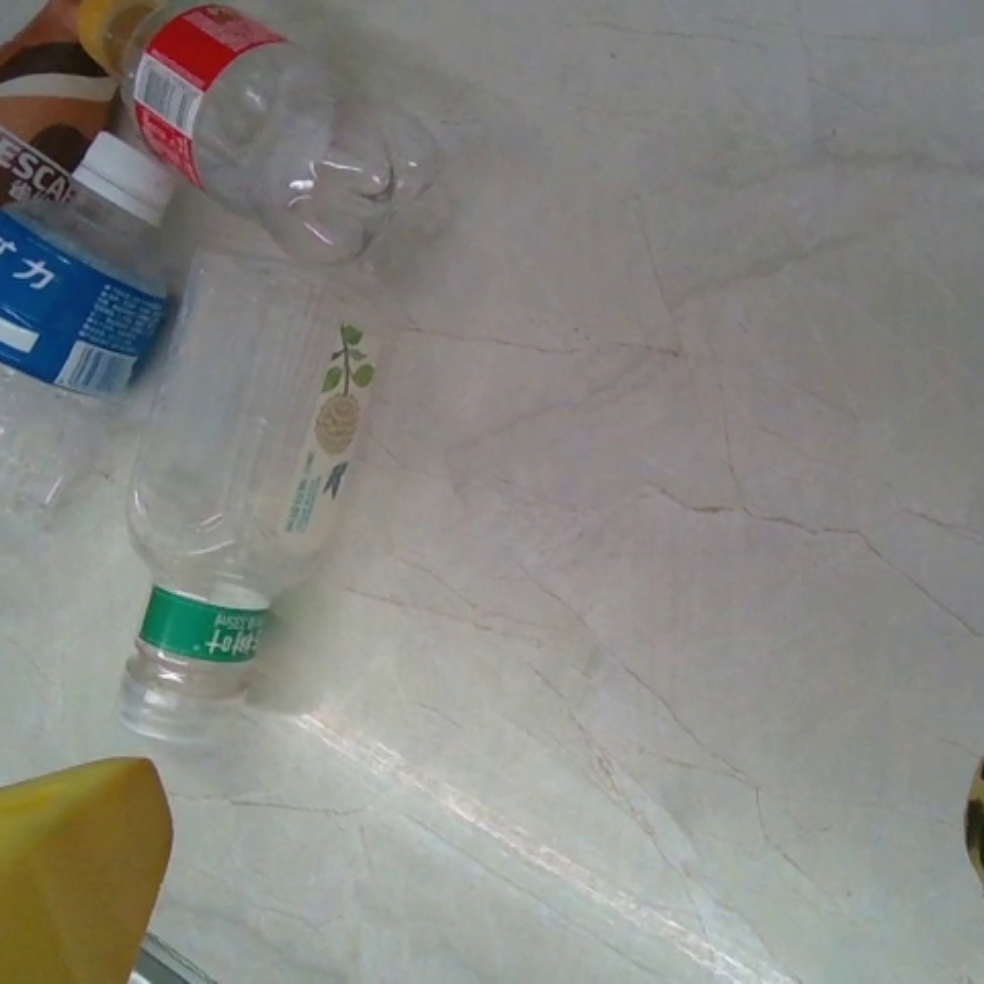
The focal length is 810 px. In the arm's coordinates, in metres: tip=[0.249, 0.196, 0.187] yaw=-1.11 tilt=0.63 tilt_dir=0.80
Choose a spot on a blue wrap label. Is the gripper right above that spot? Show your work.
Blue wrap label: at (25, 302)
Spot straight below the gripper: (690, 671)
Offset right in the image ~ -0.217 m
Offset up in the image ~ 0.125 m
Image right, in the arm's axes = (cos(yaw), sin(yaw)) = (cos(-1.11), sin(-1.11)) = (0.445, -0.896)
Image up, in the arm's axes = (-sin(yaw), cos(yaw)) = (0.896, 0.445)
Move = offset right * image right + offset up * image up = -0.217 * (0.445, -0.896) + 0.125 * (0.896, 0.445) = (0.015, 0.250) m
Target = tip + move = (0.249, 0.196) + (0.015, 0.250) = (0.264, 0.446) m
Length of the move = sqrt(0.015**2 + 0.250**2) = 0.250 m
Lined up (within 0.02 m)? 0.250 >= 0.02, so no
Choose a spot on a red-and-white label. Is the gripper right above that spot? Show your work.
Red-and-white label: at (185, 56)
Spot straight below the gripper: (690, 671)
Offset right in the image ~ -0.153 m
Offset up in the image ~ 0.201 m
Image right, in the arm's axes = (cos(yaw), sin(yaw)) = (cos(-1.11), sin(-1.11)) = (0.445, -0.896)
Image up, in the arm's axes = (-sin(yaw), cos(yaw)) = (0.896, 0.445)
Move = offset right * image right + offset up * image up = -0.153 * (0.445, -0.896) + 0.201 * (0.896, 0.445) = (0.112, 0.227) m
Target = tip + move = (0.249, 0.196) + (0.112, 0.227) = (0.361, 0.423) m
Length of the move = sqrt(0.112**2 + 0.227**2) = 0.253 m
Lined up (within 0.02 m)? 0.253 >= 0.02, so no
